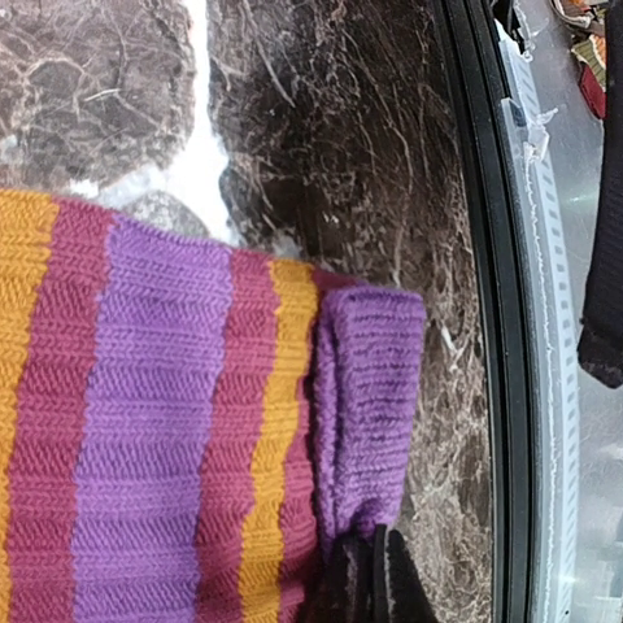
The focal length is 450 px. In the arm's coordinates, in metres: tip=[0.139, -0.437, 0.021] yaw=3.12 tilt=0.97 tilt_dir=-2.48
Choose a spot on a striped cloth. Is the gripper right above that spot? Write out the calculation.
Striped cloth: pixel (135, 473)
Spot straight below the gripper: (362, 546)
Offset right in the picture ≈ -0.053 m
Offset up in the picture ≈ 0.026 m
Picture right, in the arm's axes = (cos(yaw), sin(yaw)) = (cos(3.12), sin(3.12)) = (-1.000, 0.022)
Picture up, in the arm's axes = (-sin(yaw), cos(yaw)) = (-0.022, -1.000)
Move = offset right × picture right + offset up × picture up = -0.053 × (-1.000, 0.022) + 0.026 × (-0.022, -1.000) = (0.052, -0.027) m
Goal = tip + move = (0.139, -0.437) + (0.052, -0.027) = (0.191, -0.464) m
Length of the move = √(0.052² + (-0.027)²) = 0.059 m
Lined up (within 0.02 m)? 0.059 ≥ 0.02, so no
